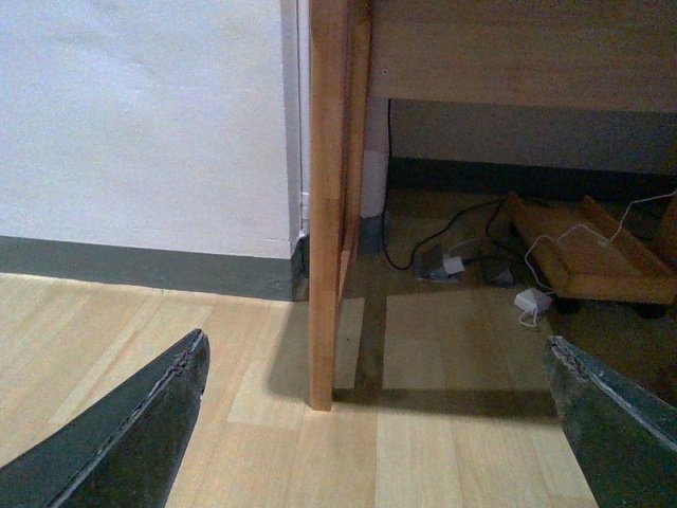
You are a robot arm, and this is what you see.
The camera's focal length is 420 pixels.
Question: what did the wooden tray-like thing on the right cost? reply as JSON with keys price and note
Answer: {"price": null, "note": "can't tell the price from a photo"}

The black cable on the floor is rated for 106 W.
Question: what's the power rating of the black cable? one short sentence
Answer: The black cable is rated for 106 W.

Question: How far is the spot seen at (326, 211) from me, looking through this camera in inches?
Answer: 19.4 inches

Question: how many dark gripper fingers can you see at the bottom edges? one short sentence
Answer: There are two dark gripper fingers in view.

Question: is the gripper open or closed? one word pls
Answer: Open

